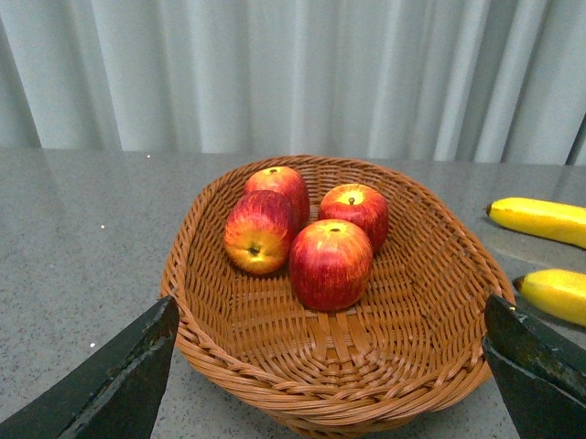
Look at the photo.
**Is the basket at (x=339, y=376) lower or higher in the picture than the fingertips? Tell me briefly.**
In the picture, the basket at (x=339, y=376) appears lower than the fingertips.

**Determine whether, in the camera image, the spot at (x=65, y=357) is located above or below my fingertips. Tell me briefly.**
The spot at (x=65, y=357) appears below the fingertips in the camera image.

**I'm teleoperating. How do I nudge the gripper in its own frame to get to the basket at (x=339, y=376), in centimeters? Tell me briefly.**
Travel 2.2 cm right, 14.1 cm down and 8.3 cm forward.

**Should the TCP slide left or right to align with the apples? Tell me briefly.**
Easy: right.

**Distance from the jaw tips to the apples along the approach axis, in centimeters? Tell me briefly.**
That'd be 14.2 cm.

